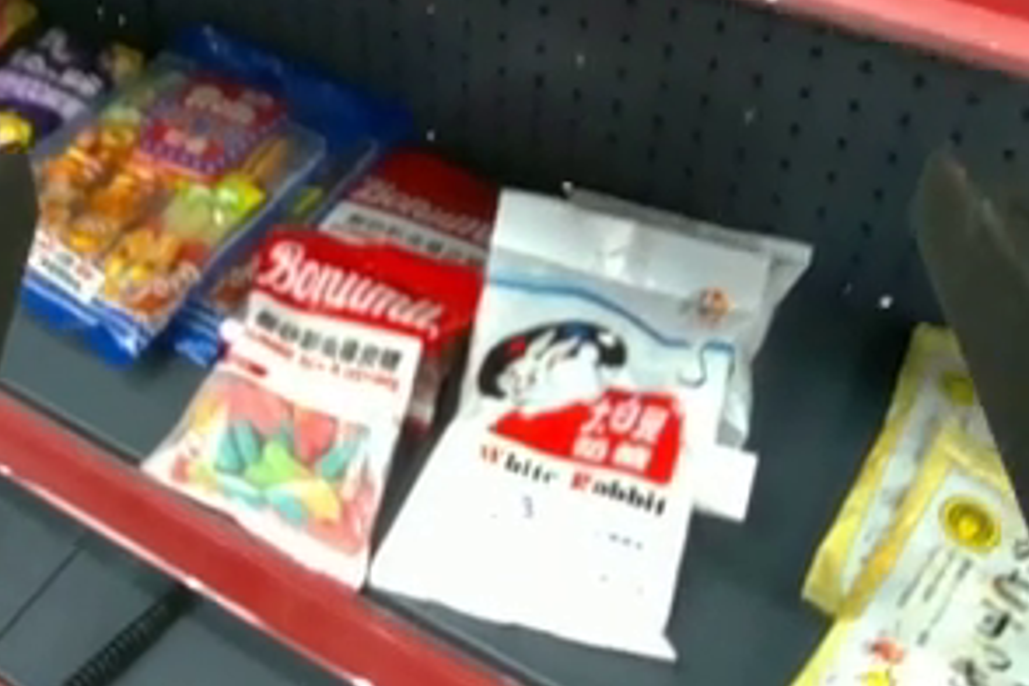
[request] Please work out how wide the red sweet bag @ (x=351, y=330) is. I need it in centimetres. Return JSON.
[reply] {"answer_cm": 10.3}
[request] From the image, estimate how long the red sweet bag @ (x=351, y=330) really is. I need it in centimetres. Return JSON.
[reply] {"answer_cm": 16.6}
